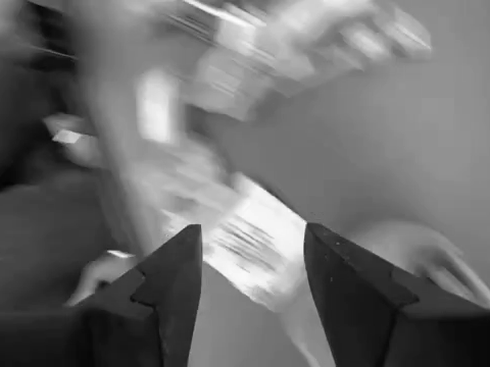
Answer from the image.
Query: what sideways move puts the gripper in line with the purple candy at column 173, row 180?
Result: 4.8 cm left to line up with the purple candy at column 173, row 180.
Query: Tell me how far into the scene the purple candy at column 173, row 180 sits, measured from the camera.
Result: That's 25.5 cm.
